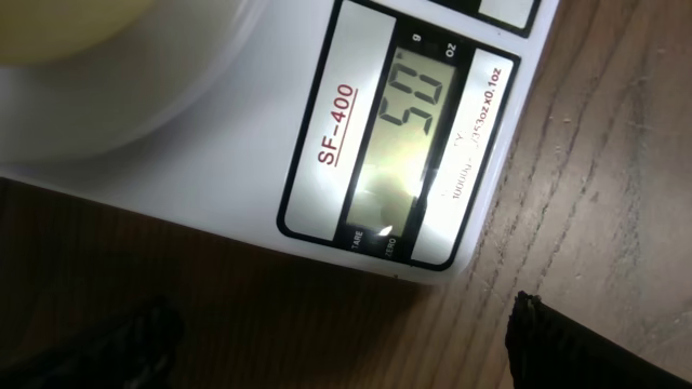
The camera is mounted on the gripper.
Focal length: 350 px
Would you be wrong to say the pale-yellow bowl at pixel column 51, row 28 is in neither the centre nor the left of the picture?
Yes
If every pixel's x were replaced by width minus x, which side would the pale-yellow bowl at pixel column 51, row 28 land on, right or left?
Right
